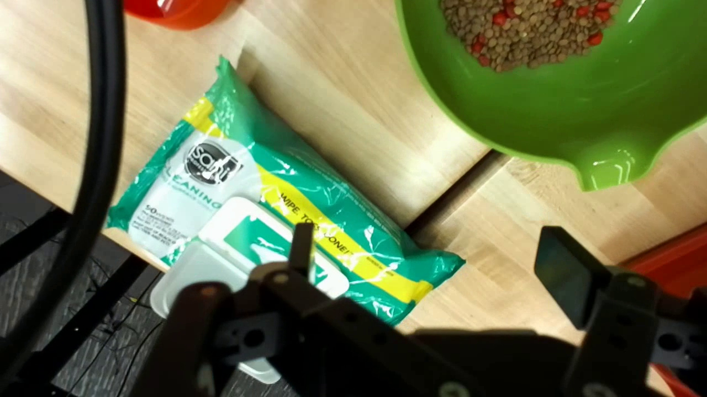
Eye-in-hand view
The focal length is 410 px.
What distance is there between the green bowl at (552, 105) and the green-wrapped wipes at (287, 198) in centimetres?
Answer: About 18.5 centimeters.
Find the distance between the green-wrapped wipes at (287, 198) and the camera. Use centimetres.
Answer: It's roughly 27.9 centimeters from the lens.
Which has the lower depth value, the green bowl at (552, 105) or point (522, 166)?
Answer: the green bowl at (552, 105)
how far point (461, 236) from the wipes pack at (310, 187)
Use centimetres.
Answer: They're about 14.2 centimeters apart.
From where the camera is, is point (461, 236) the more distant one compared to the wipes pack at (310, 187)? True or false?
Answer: True
